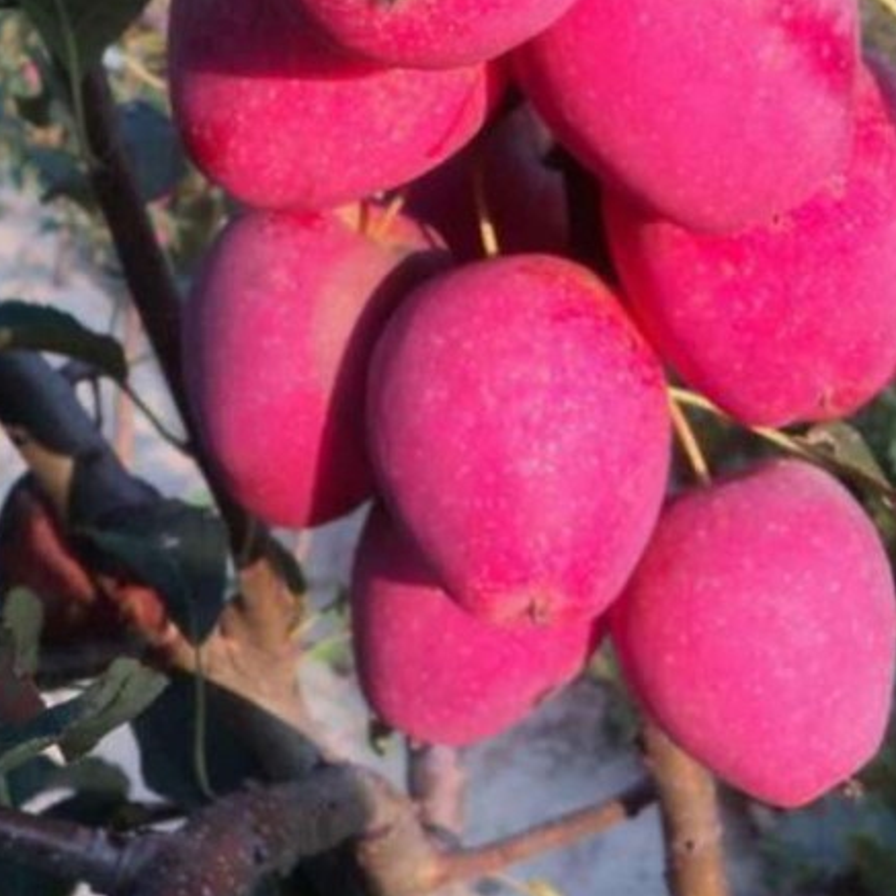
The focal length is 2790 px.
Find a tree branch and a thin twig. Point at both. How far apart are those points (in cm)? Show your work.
Tree branch: at (95, 80), depth: about 50.8 cm
Thin twig: at (546, 835), depth: about 51.1 cm
Offset across the image: about 16.1 cm
Depth offset = 51.1 - 50.8 = 0.3 cm
Distance = sqrt(offset across the image^2 + depth offset^2) = sqrt(16.1^2 + 0.3^2) = 16.1 cm
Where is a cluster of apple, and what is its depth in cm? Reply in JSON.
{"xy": [622, 56], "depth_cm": 40.4}
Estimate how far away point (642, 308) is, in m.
0.446
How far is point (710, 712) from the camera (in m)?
0.456
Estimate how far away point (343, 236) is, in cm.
46.6
